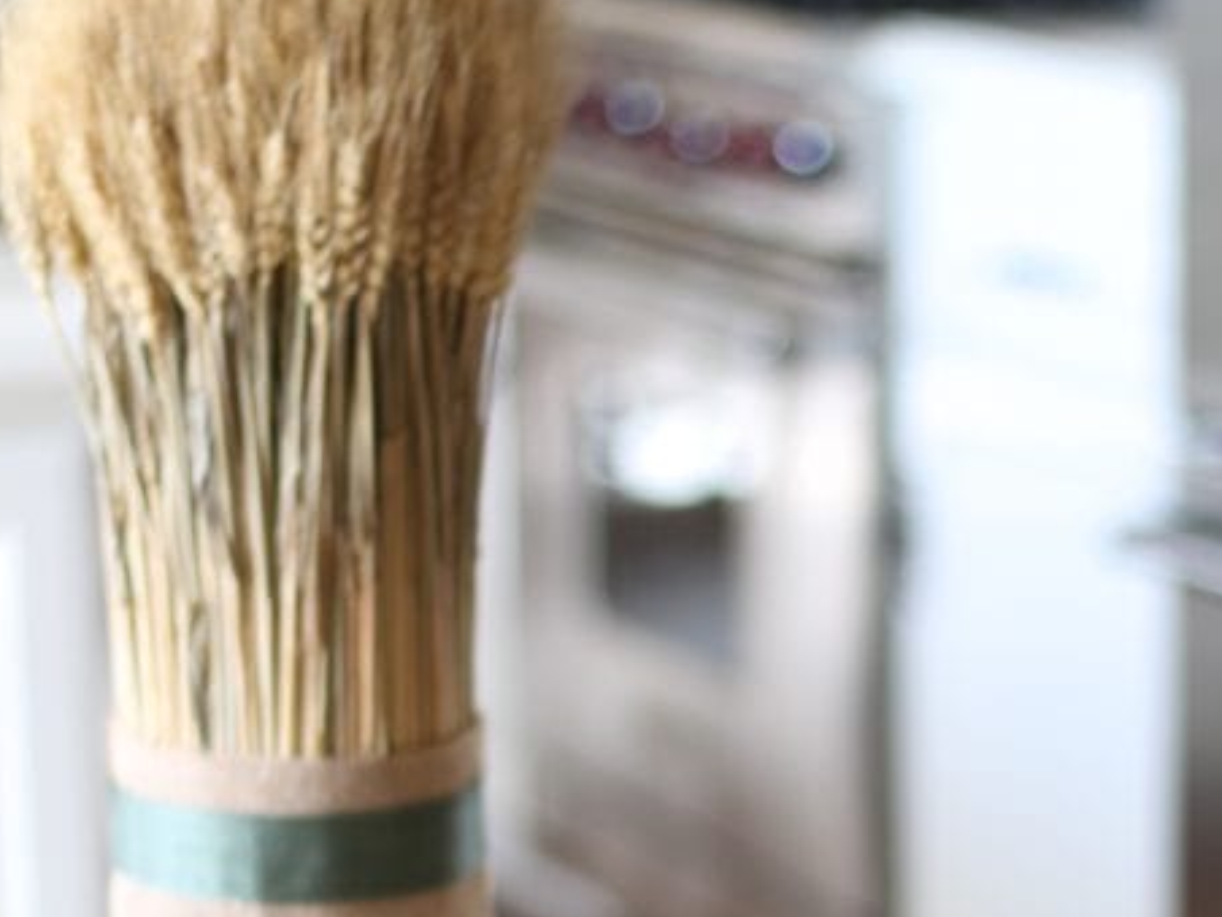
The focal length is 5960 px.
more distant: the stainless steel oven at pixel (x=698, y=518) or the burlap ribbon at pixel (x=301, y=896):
The stainless steel oven
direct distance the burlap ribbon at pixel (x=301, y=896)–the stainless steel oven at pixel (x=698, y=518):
248.5cm
